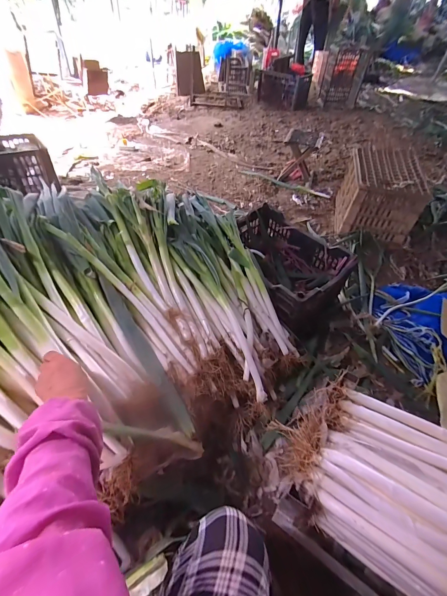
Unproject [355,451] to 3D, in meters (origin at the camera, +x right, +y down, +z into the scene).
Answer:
(0.250, 0.290, 0.515)

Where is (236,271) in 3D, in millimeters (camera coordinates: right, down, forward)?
(44, -92, 924)

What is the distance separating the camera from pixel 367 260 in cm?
140.5

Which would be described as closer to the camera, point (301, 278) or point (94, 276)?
point (94, 276)

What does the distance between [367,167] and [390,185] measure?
164mm

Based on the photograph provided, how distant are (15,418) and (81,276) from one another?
0.38 meters

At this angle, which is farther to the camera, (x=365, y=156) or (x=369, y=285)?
(x=365, y=156)

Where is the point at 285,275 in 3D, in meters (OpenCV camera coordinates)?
(0.260, -0.093, 1.135)

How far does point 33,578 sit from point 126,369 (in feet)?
1.44

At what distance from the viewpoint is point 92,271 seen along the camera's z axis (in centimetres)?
74.2

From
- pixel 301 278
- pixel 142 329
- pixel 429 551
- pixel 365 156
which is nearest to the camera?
pixel 429 551

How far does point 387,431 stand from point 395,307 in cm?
73.3

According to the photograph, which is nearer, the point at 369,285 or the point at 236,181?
the point at 369,285

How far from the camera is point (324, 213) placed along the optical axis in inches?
63.98

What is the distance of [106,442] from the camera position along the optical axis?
0.53 metres

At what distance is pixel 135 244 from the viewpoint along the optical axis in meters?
0.84

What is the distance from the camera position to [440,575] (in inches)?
15.25

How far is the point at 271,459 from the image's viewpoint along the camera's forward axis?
78.9cm

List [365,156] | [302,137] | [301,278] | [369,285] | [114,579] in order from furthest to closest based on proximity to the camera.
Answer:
[302,137], [365,156], [369,285], [301,278], [114,579]

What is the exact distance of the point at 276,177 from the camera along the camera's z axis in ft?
6.45

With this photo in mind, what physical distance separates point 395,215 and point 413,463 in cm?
123.8

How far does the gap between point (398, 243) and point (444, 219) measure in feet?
1.55

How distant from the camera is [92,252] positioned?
2.476ft
